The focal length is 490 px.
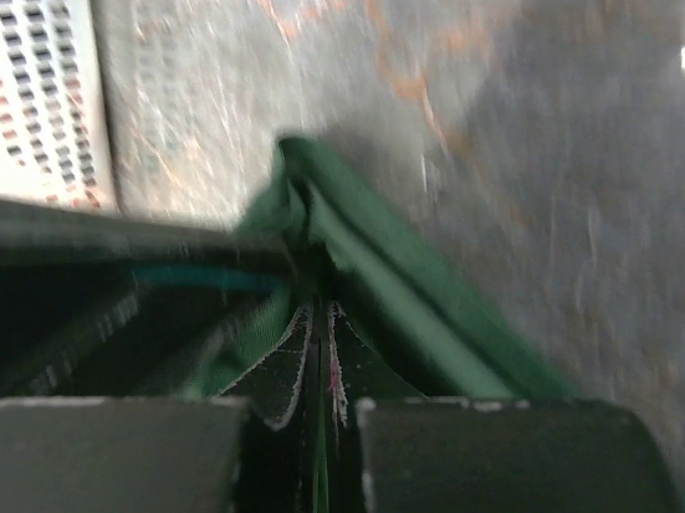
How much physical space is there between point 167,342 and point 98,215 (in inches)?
1.24

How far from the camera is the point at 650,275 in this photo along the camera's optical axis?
7.6 cm

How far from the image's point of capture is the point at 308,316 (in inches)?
5.03

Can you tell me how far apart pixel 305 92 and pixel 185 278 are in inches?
2.48

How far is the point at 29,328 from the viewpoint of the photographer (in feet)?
0.288

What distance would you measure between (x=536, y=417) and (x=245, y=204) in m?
0.165

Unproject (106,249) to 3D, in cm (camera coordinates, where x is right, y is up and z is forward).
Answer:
(-4.6, 0.1, 9.3)

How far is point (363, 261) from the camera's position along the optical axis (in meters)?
0.127

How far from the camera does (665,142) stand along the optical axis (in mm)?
69

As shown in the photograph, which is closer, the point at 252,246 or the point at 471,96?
the point at 471,96

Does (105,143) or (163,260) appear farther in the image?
(105,143)

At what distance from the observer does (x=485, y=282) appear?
103 millimetres

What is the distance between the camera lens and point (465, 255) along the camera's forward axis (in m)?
0.106

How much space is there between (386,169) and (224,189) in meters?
0.103

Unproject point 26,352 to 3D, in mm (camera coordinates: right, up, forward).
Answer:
(-59, -18, 89)

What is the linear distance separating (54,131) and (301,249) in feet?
0.790

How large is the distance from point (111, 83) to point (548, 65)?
0.962 feet

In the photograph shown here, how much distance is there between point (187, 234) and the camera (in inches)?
4.31

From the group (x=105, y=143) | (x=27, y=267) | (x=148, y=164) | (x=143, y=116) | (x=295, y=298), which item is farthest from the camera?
(x=105, y=143)

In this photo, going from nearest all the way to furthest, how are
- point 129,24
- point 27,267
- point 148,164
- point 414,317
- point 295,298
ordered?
point 27,267 < point 414,317 < point 295,298 < point 129,24 < point 148,164

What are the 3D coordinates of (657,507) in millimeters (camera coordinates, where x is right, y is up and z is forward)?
(19, -15, 31)

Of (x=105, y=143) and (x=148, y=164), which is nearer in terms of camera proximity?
(x=148, y=164)

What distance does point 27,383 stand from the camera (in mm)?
90
